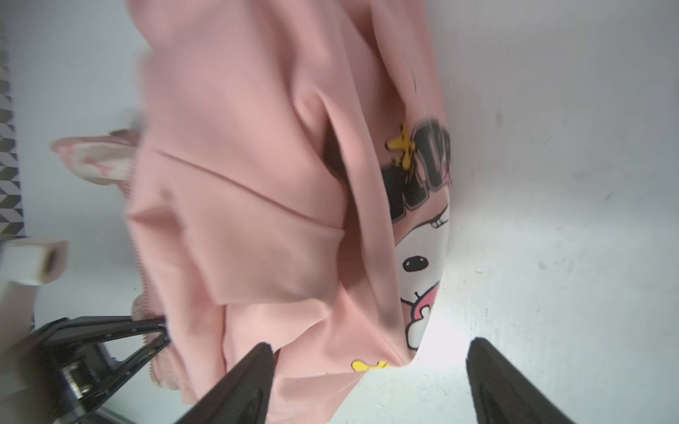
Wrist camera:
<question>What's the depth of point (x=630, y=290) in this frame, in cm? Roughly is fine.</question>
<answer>15 cm</answer>
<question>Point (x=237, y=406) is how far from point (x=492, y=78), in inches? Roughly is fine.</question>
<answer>9 in</answer>
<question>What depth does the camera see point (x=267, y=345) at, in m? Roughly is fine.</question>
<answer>0.09 m</answer>
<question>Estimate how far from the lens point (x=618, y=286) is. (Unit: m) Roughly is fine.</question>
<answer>0.15 m</answer>
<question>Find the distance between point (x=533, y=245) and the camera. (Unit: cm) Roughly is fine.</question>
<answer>17 cm</answer>
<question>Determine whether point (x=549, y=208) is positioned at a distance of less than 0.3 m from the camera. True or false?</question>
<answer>true</answer>
